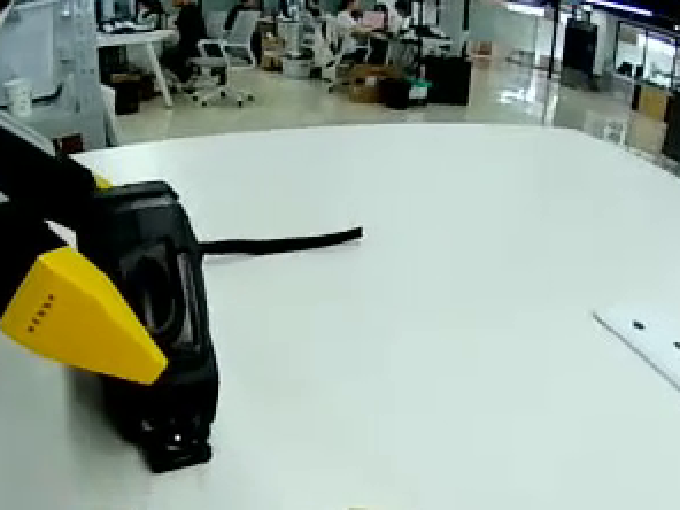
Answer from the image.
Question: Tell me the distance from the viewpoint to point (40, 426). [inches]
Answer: 6.5 inches

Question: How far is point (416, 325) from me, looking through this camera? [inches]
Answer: 10.3 inches

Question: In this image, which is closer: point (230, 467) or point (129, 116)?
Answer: point (230, 467)

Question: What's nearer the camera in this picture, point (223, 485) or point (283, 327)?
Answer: point (223, 485)

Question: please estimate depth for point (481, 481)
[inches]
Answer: 6.8 inches

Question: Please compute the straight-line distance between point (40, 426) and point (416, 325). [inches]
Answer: 7.7 inches

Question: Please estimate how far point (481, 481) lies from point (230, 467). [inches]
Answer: 3.9 inches

